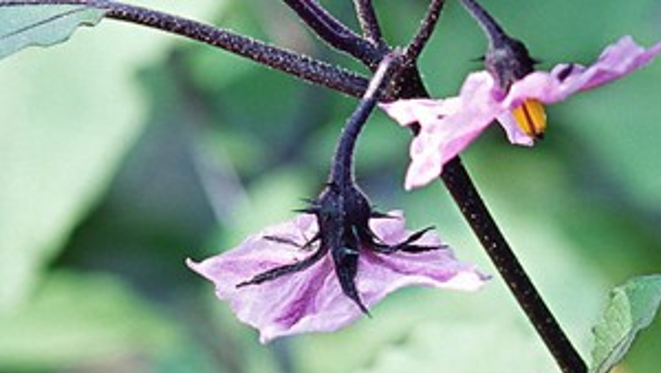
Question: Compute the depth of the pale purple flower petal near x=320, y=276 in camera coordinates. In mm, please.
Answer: Approx. 501 millimeters.

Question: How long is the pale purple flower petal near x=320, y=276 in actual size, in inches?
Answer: Approx. 2.0 inches.

